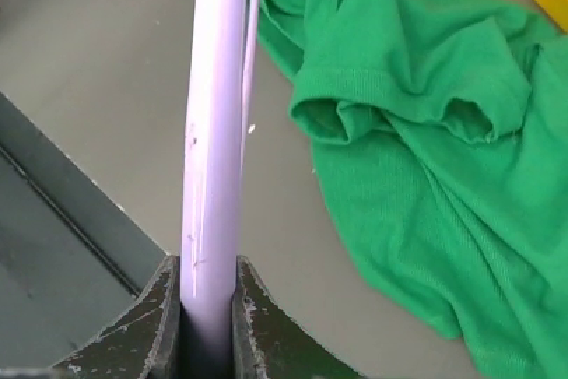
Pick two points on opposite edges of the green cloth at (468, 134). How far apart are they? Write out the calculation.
Physical size ≈ 22.5 cm
Edge pixels: (361, 270), (553, 28)
Size in the image = √((553 − 361)² + (270 − 28)²) = 309 px
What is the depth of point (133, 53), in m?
0.49
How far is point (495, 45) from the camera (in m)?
0.38
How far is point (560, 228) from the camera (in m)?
0.33
